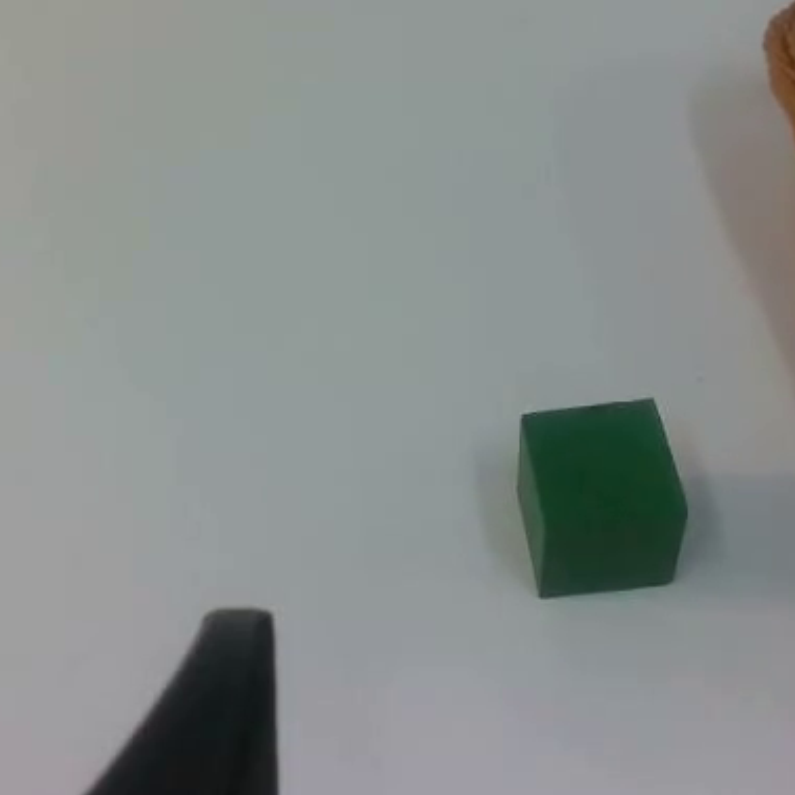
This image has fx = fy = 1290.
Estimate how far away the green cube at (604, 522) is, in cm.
46.3
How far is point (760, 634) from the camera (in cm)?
45.4
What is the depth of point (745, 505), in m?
0.488
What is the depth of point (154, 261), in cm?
60.4
